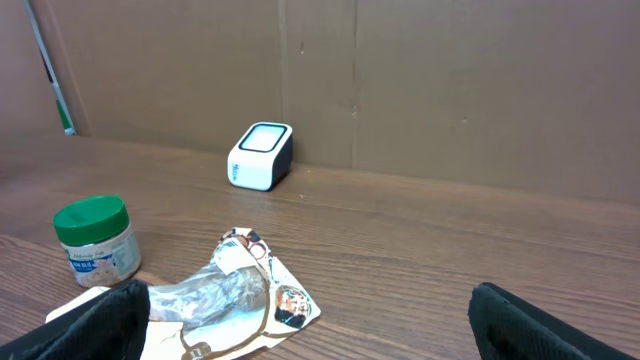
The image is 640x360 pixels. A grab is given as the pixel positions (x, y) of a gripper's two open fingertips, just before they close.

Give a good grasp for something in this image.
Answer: [[49, 250], [140, 220]]

